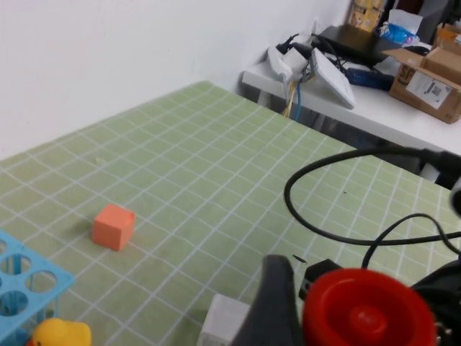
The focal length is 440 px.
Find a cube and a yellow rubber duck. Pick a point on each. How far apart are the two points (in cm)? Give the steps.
Cube: pixel (114, 223), depth ~ 50.6 cm
Yellow rubber duck: pixel (55, 331), depth ~ 37.7 cm
Difference in the image plane ~ 8.0 cm
Depth difference = 50.6 - 37.7 = 12.9 cm
Distance = sqrt(difference in the image plane**2 + depth difference**2) = sqrt(8.0**2 + 12.9**2) = 15.2 cm
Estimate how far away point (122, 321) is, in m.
0.437
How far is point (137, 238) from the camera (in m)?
0.538
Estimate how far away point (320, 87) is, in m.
1.114
